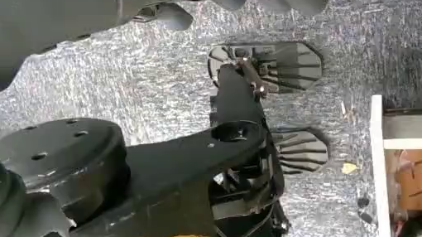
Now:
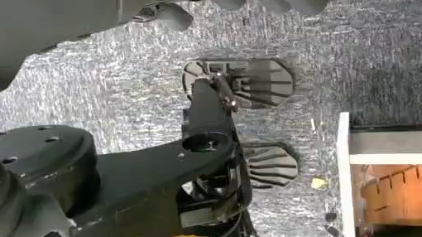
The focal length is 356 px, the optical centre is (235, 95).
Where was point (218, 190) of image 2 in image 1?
[250, 181]
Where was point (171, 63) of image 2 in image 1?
[196, 49]
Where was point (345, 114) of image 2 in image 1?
[377, 97]
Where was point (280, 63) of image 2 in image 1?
[308, 45]
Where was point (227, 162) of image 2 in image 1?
[259, 151]
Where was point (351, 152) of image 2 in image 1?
[384, 136]
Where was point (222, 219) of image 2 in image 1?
[254, 210]
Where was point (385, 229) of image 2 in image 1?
[420, 215]
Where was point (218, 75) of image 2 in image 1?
[244, 60]
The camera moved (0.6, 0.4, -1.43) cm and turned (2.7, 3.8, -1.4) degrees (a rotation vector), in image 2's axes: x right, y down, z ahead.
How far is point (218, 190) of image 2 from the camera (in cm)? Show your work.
Match in image 1: (250, 181)
Lens distortion: small
Corrected for the turn = (250, 181) rotated by (-2.7, -3.8, 1.4) degrees = (224, 199)
Disparity in y = 199 - 190 = 9 px, too small to triangulate
Depth ~ 32.6 cm
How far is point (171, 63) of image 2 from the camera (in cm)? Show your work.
Match in image 1: (196, 49)
Lens distortion: small
Corrected for the turn = (196, 49) rotated by (-2.7, -3.8, 1.4) degrees = (173, 64)
Disparity in x = 173 - 171 = 2 px, too small to triangulate
Depth ~ 78.7 cm
